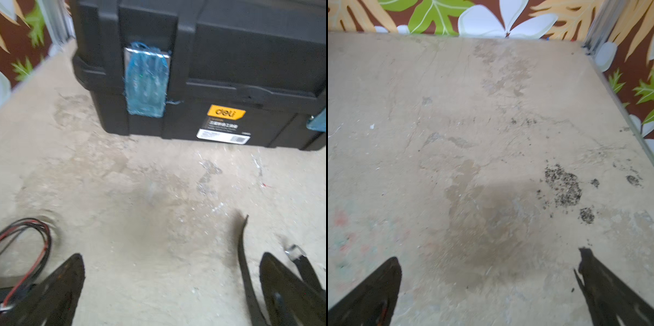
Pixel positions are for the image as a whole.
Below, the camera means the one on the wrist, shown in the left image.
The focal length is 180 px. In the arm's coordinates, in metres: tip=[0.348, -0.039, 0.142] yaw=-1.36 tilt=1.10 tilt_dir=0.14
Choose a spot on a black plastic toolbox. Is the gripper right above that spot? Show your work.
Black plastic toolbox: pixel (267, 56)
Going straight down, the gripper lands at: (156, 282)
Offset right in the image ≈ 0.096 m
Offset up in the image ≈ 0.181 m
Image right, in the arm's axes = (cos(yaw), sin(yaw)) = (cos(-1.36), sin(-1.36)) = (0.209, -0.978)
Image up, in the arm's axes = (-sin(yaw), cos(yaw)) = (0.978, 0.209)
Move = offset right × image right + offset up × image up = 0.096 × (0.209, -0.978) + 0.181 × (0.978, 0.209) = (0.197, -0.056) m
Target = tip + move = (0.348, -0.039) + (0.197, -0.056) = (0.545, -0.095) m
Length of the move = √(0.197² + (-0.056)²) = 0.205 m
Lined up (within 0.02 m)? 0.205 ≥ 0.02, so no
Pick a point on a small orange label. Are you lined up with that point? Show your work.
Small orange label: pixel (225, 113)
Going straight down, the gripper lands at: (156, 282)
Offset right in the image ≈ 0.080 m
Offset up in the image ≈ 0.182 m
Image right, in the arm's axes = (cos(yaw), sin(yaw)) = (cos(-1.36), sin(-1.36)) = (0.209, -0.978)
Image up, in the arm's axes = (-sin(yaw), cos(yaw)) = (0.978, 0.209)
Move = offset right × image right + offset up × image up = 0.080 × (0.209, -0.978) + 0.182 × (0.978, 0.209) = (0.195, -0.040) m
Target = tip + move = (0.348, -0.039) + (0.195, -0.040) = (0.543, -0.079) m
Length of the move = √(0.195² + (-0.040)²) = 0.199 m
Lined up (within 0.02 m)? 0.199 ≥ 0.02, so no
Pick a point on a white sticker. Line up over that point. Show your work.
White sticker: pixel (224, 136)
Going straight down, the gripper lands at: (156, 282)
Offset right in the image ≈ 0.097 m
Offset up in the image ≈ 0.186 m
Image right, in the arm's axes = (cos(yaw), sin(yaw)) = (cos(-1.36), sin(-1.36)) = (0.209, -0.978)
Image up, in the arm's axes = (-sin(yaw), cos(yaw)) = (0.978, 0.209)
Move = offset right × image right + offset up × image up = 0.097 × (0.209, -0.978) + 0.186 × (0.978, 0.209) = (0.202, -0.056) m
Target = tip + move = (0.348, -0.039) + (0.202, -0.056) = (0.550, -0.095) m
Length of the move = √(0.202² + (-0.056)²) = 0.210 m
Lined up before moving (within 0.02 m)? 0.210 ≥ 0.02, so no
